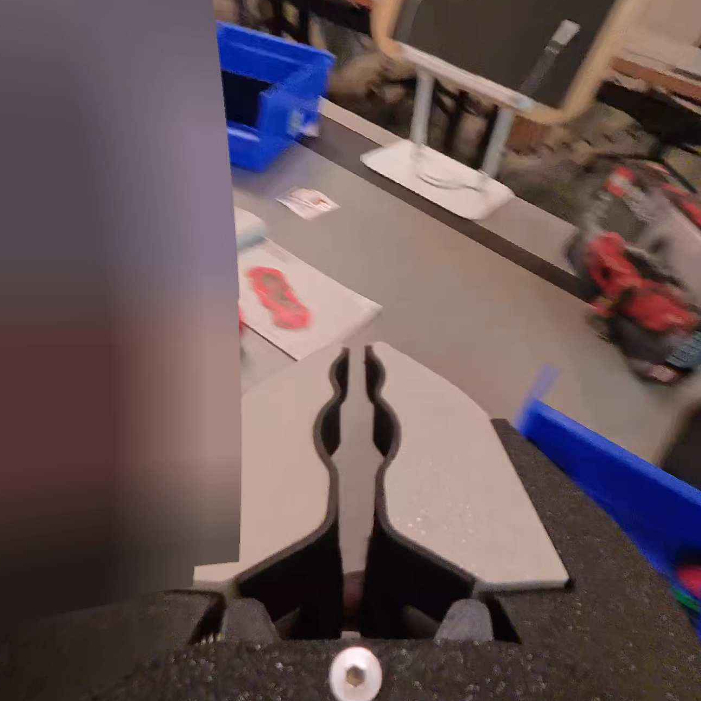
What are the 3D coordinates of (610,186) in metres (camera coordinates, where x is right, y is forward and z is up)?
(0.343, 0.574, 0.213)

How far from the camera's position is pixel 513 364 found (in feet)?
1.56

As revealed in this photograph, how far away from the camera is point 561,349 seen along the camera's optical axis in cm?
50.6

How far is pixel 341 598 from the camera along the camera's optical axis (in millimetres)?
290

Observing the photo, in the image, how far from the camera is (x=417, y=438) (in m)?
0.09

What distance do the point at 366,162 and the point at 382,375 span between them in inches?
28.08

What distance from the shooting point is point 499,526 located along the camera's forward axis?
7.0 centimetres

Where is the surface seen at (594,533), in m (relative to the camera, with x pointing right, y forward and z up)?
(0.040, 0.068, -0.030)

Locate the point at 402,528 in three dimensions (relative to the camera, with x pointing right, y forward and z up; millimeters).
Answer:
(9, 70, -30)

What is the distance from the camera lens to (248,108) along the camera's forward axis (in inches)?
28.79

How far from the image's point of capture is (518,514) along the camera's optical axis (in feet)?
0.24

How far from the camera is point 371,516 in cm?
33.5

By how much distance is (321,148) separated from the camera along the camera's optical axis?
766 millimetres
